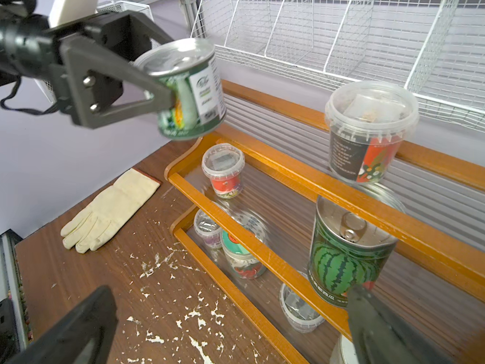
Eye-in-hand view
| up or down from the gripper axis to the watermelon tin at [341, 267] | down |
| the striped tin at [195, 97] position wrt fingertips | left by 2.9cm / up by 4.3cm / forward by 13.9cm |
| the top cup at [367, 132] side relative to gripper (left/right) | right |
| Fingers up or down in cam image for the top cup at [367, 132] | up |
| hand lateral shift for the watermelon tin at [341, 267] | right by 10.6cm |
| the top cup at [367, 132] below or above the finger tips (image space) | above |
